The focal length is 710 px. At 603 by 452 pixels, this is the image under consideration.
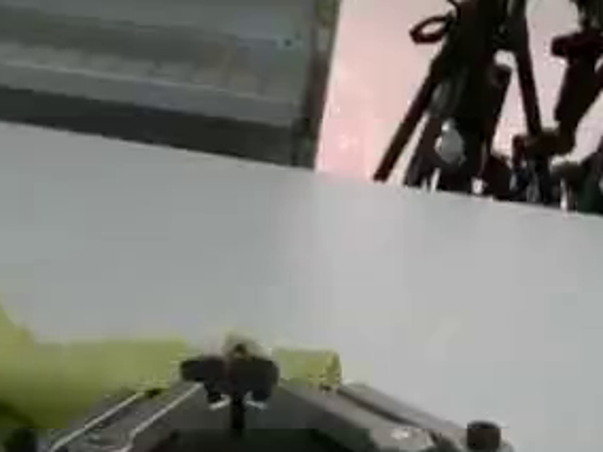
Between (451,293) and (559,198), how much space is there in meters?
0.81

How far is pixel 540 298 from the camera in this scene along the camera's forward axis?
1.431 ft

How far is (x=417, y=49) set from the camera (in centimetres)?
133.2

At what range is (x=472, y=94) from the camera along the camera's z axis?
100.4 cm

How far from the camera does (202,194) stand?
19.77 inches

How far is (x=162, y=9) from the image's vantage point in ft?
4.30

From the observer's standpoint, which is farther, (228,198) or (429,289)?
(228,198)

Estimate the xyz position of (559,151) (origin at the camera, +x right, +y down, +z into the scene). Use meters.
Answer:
(0.387, -0.113, 1.124)

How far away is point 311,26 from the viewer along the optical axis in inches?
51.41

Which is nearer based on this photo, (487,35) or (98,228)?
(98,228)

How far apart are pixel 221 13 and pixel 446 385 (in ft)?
3.60

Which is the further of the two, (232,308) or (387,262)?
(387,262)

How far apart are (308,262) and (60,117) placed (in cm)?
108.2

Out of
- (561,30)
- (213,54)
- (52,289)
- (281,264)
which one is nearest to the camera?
(52,289)

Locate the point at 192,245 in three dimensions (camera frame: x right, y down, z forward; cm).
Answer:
(-6.8, 1.2, 42.9)

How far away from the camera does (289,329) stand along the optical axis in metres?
0.36

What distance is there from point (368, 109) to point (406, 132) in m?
0.11

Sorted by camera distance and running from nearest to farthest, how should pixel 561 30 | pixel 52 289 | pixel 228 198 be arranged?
1. pixel 52 289
2. pixel 228 198
3. pixel 561 30

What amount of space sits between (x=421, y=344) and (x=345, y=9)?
3.391 feet

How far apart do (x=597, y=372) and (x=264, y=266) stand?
0.18 meters

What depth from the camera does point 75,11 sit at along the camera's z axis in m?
1.32

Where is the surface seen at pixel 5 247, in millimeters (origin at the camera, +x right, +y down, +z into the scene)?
(-172, 12, 390)

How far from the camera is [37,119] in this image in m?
1.37
